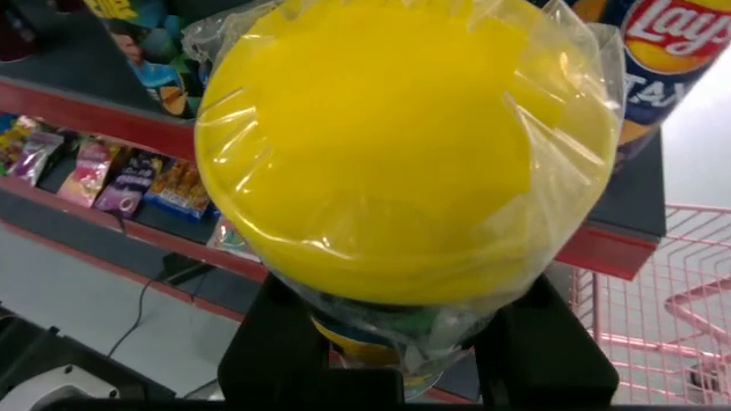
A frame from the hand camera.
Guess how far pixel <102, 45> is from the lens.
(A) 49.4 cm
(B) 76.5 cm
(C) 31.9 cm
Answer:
(A)
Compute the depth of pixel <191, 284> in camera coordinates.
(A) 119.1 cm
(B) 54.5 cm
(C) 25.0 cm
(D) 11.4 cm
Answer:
(A)
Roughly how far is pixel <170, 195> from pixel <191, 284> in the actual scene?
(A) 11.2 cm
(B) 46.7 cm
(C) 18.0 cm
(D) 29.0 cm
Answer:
(B)
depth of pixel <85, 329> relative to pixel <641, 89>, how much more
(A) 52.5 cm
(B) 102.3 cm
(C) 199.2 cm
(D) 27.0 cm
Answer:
(B)
